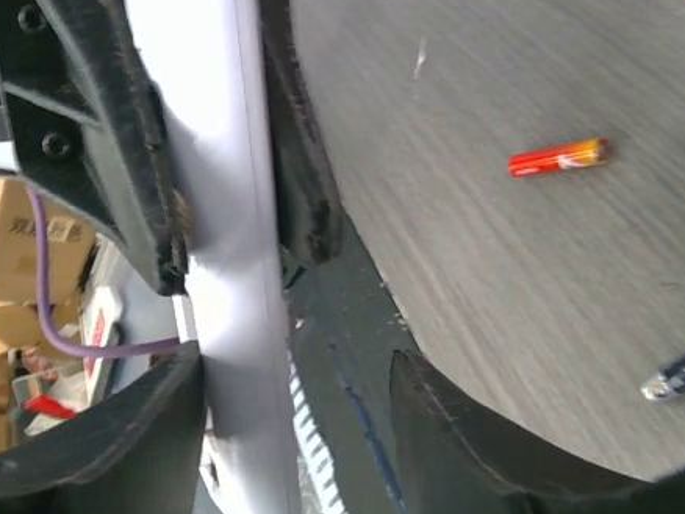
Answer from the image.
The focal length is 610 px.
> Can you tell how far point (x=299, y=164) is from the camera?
about 11.4 cm
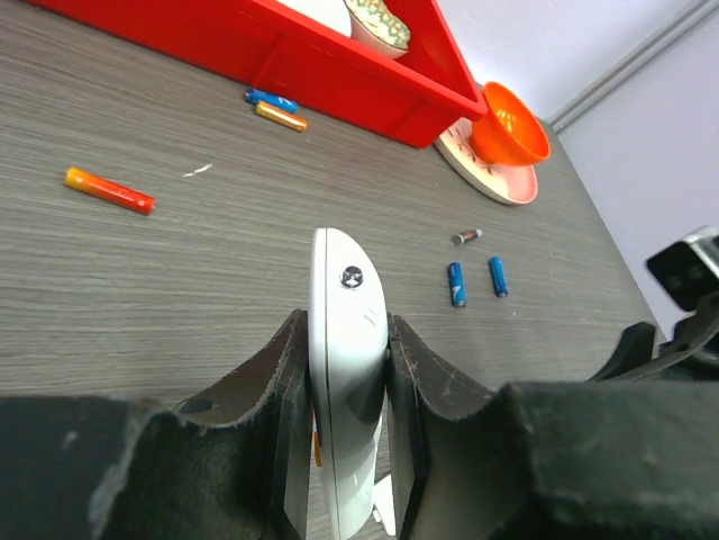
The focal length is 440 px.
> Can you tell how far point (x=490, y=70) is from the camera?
about 69.8 cm
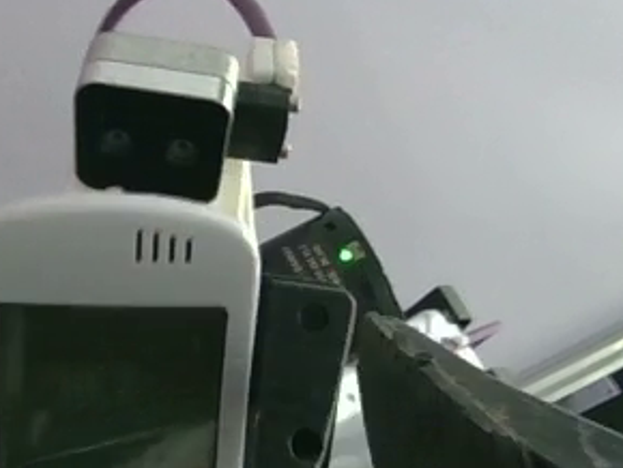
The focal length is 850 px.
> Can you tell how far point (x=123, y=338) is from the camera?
about 13.6 cm
